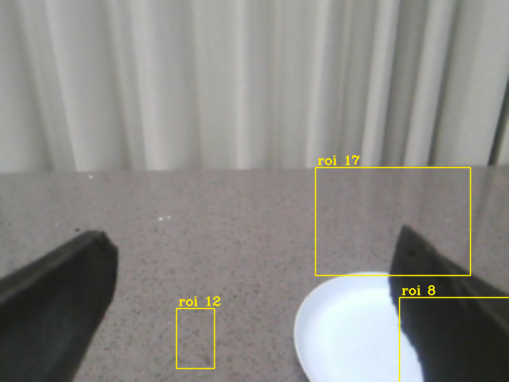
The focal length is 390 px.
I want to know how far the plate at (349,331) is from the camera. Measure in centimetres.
About 38 centimeters
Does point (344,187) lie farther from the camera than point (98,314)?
Yes
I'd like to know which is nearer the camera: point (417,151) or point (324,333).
Point (324,333)
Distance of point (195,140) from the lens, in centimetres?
About 75 centimeters
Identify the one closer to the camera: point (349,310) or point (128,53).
Point (349,310)
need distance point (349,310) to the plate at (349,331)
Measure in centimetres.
About 3 centimeters
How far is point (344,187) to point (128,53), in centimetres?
About 44 centimeters
